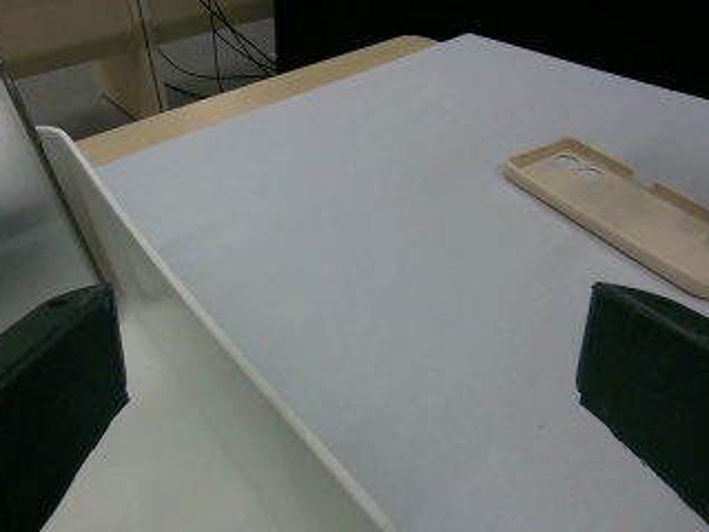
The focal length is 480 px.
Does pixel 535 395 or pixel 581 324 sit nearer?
pixel 535 395

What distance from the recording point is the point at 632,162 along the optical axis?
41.3cm

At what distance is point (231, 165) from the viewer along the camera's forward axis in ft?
1.268

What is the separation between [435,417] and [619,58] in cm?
103.1

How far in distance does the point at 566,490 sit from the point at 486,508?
0.118 feet

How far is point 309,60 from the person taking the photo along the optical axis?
5.175 ft

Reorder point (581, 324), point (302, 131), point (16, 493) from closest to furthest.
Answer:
point (16, 493) < point (581, 324) < point (302, 131)

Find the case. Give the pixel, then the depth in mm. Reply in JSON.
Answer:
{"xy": [636, 209], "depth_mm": 365}

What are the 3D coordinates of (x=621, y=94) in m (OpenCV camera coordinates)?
(0.272, -0.176, 0.517)

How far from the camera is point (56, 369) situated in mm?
67

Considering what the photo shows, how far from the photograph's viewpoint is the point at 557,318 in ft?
0.928

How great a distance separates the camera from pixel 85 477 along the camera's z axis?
19.3 centimetres

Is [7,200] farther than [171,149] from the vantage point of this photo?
No

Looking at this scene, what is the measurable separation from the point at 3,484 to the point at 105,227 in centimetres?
17.6

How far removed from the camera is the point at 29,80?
209.3cm

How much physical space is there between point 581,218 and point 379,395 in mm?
206

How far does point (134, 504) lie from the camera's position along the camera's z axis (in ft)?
0.613

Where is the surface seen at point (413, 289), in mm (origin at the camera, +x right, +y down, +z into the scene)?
(34, 14, 292)
